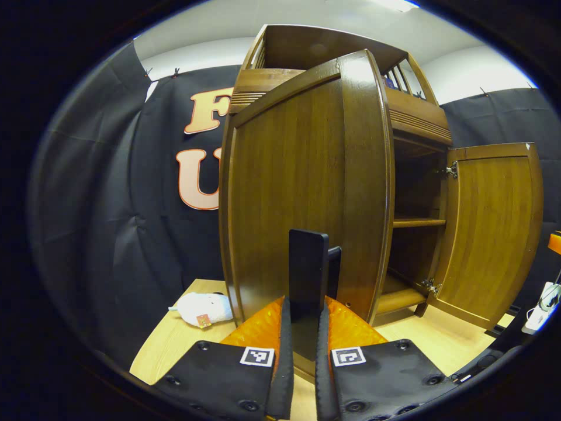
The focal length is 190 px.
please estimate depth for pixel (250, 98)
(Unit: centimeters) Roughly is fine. 30 centimeters
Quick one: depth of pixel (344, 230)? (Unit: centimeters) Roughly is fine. 14 centimeters
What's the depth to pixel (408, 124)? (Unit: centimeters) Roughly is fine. 32 centimeters
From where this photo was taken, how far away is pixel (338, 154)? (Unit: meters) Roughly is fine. 0.15 meters
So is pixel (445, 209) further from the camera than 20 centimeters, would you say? yep
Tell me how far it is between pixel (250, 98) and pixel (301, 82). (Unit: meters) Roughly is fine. 0.17 meters
